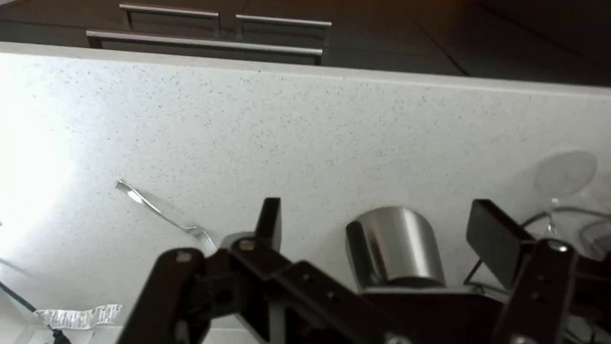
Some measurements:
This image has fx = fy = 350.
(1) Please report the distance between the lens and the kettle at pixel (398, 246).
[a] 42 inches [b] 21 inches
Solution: [b]
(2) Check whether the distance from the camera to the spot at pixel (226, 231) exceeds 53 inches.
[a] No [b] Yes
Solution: [a]
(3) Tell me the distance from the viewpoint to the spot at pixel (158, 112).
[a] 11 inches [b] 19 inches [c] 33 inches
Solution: [b]
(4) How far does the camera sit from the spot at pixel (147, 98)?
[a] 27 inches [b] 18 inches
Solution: [b]
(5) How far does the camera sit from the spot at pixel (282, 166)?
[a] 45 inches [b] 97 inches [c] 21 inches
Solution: [c]
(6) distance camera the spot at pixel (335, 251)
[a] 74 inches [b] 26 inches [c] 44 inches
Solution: [b]
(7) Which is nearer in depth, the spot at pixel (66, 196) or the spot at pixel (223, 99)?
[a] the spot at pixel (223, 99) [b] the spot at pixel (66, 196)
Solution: [a]
